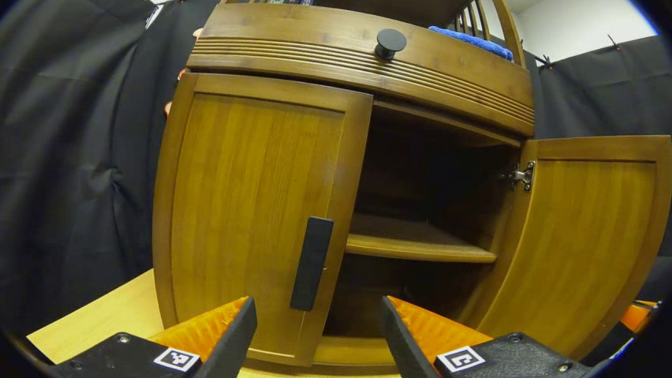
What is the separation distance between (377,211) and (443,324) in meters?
0.561

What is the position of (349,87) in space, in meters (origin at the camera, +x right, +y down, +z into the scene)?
(0.018, -0.147, 0.301)

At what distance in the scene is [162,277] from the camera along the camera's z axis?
0.301 metres

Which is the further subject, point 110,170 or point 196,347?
point 110,170

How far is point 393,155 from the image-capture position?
0.656 metres

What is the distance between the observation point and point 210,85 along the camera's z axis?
0.281m

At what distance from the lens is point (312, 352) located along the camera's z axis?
0.349 m

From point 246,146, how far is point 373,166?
417mm

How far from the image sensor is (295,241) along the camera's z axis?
31.6cm

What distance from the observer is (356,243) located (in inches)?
13.50

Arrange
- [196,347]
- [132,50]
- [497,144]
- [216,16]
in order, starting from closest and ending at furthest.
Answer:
[196,347] < [216,16] < [497,144] < [132,50]

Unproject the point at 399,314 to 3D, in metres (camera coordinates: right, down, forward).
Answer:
(0.037, 0.081, 0.125)

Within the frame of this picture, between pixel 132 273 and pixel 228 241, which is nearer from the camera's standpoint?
pixel 228 241

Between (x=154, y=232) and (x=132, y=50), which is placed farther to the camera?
(x=132, y=50)

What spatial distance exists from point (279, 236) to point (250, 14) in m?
0.369

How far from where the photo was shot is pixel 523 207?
0.959ft

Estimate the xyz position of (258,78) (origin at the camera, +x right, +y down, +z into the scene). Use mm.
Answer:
(-99, -161, 285)

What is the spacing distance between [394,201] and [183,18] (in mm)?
1241

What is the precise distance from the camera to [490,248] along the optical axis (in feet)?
1.155

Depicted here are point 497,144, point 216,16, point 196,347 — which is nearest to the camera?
point 196,347

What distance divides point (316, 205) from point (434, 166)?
0.469 m

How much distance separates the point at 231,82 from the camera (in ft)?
0.928

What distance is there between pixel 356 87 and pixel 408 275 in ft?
2.101
